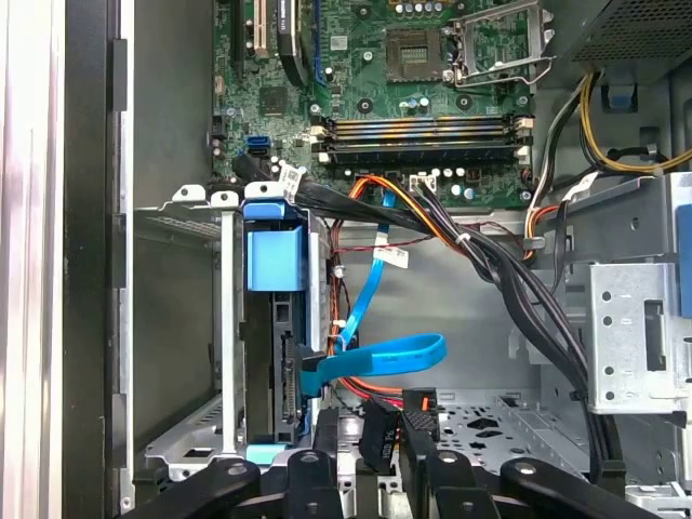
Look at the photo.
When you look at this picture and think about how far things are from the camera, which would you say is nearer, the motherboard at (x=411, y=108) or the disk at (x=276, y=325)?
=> The disk.
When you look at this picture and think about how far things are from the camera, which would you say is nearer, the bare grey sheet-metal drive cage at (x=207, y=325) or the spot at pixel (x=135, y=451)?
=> The spot at pixel (x=135, y=451).
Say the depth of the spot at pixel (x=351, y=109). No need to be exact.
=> 33 cm.
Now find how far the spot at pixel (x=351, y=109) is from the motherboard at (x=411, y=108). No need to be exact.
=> 5 cm.
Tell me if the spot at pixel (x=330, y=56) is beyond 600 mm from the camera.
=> No.
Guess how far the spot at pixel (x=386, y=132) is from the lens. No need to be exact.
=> 32 cm.
